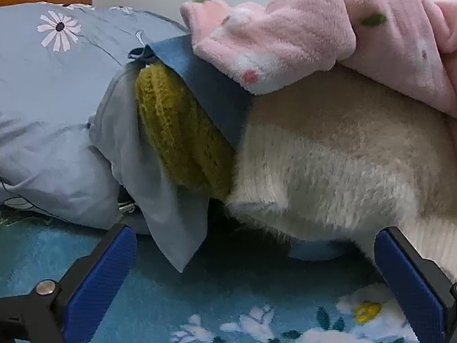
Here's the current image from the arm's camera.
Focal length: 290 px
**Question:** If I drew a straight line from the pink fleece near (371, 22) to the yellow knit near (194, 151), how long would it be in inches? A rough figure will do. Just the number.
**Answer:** 6

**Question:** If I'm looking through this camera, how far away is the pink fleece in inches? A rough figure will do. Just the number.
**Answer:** 7

